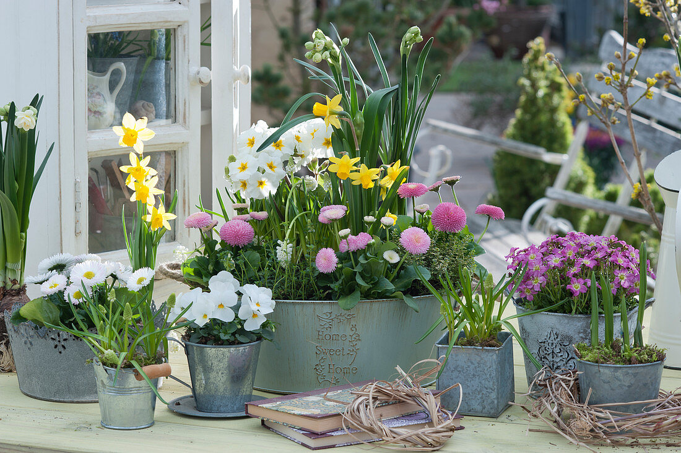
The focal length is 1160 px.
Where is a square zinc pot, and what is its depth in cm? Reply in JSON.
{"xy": [478, 377], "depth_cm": 138.7}
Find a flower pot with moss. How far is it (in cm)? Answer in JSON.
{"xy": [618, 358], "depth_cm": 132.6}
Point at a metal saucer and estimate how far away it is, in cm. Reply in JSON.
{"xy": [192, 410], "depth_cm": 141.5}
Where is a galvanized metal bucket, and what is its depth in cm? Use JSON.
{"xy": [342, 343], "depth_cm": 147.1}
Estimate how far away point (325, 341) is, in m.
1.470
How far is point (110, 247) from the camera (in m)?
1.843
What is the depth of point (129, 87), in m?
1.843
